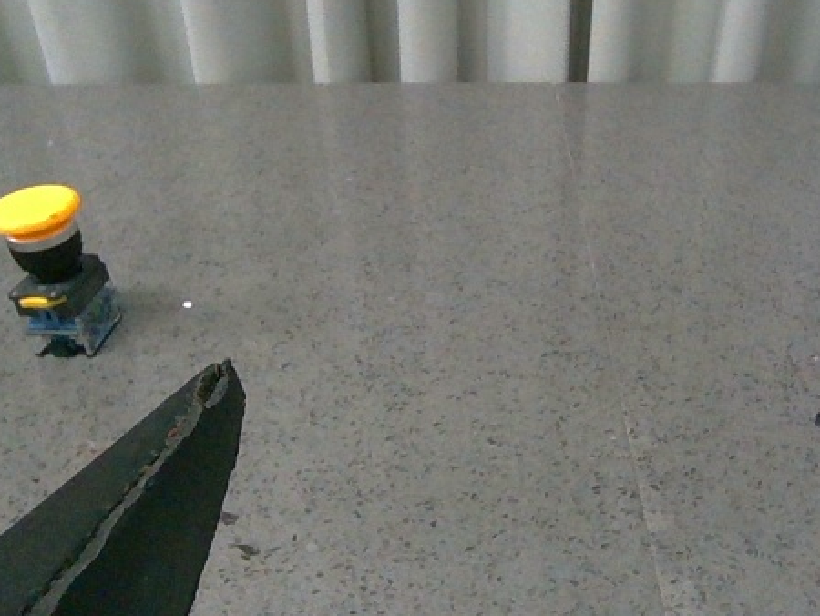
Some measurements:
How distant is the yellow cap near [39, 210] from the gripper fingertips?
286 millimetres
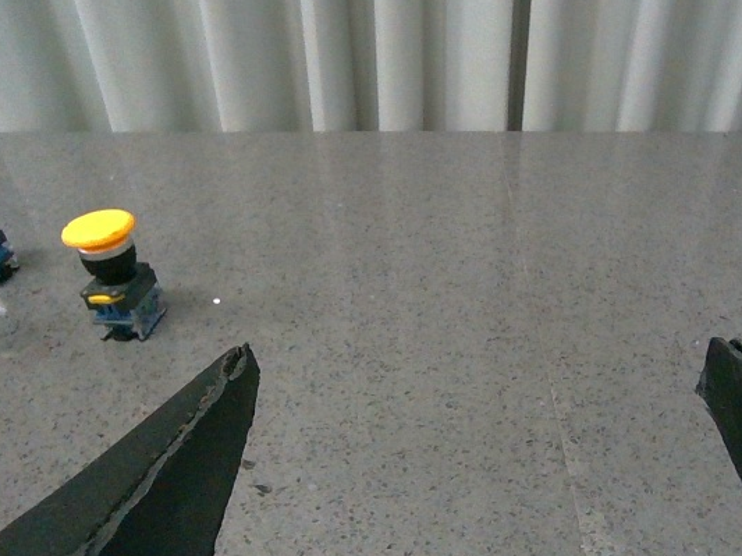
How distant is the yellow cap near [102, 229] from the gripper fingertips?
286 millimetres
